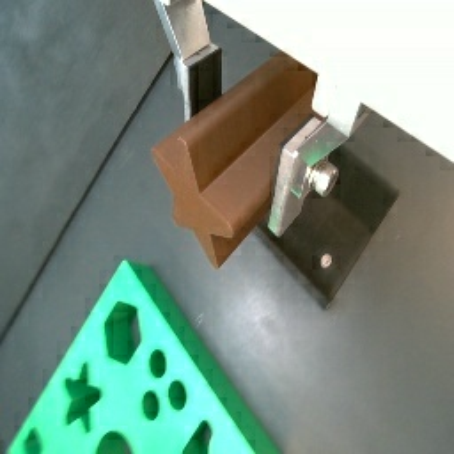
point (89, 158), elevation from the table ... 1.9 centimetres
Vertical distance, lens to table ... 31.3 centimetres
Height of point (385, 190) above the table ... 3.7 centimetres
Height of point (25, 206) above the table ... 4.7 centimetres
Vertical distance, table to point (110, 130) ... 1.6 centimetres
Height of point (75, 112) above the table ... 5.1 centimetres
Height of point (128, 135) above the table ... 0.0 centimetres
